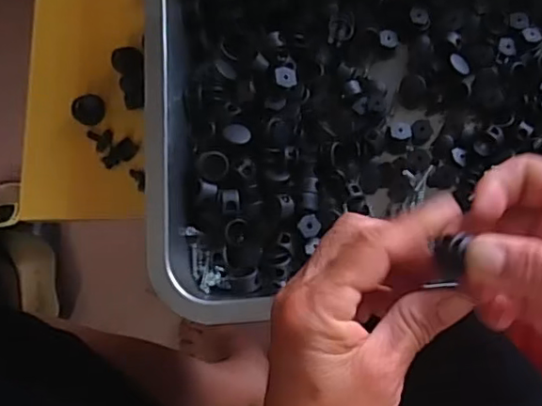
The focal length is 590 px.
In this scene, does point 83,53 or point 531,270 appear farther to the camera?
point 83,53

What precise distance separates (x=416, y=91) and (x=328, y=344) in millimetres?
205

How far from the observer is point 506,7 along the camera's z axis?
0.371 m

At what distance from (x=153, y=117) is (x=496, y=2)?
0.232 m

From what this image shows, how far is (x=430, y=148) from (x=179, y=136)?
15.7 centimetres

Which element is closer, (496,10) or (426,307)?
(426,307)

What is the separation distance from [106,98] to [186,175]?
89mm

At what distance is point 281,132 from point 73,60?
151mm

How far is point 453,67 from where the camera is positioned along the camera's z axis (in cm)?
36.1

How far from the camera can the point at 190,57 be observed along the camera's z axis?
0.381 meters

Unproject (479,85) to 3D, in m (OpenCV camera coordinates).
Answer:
(0.137, -0.077, 0.363)

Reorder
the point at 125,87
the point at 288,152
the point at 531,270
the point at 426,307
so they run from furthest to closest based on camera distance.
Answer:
1. the point at 125,87
2. the point at 288,152
3. the point at 426,307
4. the point at 531,270

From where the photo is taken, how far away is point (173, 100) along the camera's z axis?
35.8 cm

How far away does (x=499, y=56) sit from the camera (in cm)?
36.3

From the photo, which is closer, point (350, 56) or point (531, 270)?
point (531, 270)

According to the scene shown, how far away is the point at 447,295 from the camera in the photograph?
24.2 cm

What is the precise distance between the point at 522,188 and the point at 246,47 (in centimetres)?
20.2

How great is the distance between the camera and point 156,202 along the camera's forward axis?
340 mm

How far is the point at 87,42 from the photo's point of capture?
0.414m

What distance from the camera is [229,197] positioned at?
0.348 metres

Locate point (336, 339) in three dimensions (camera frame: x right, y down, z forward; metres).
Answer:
(0.027, 0.054, 0.229)

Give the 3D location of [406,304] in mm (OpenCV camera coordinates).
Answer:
(59, 44, 245)

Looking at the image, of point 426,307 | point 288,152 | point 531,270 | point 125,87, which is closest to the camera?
point 531,270
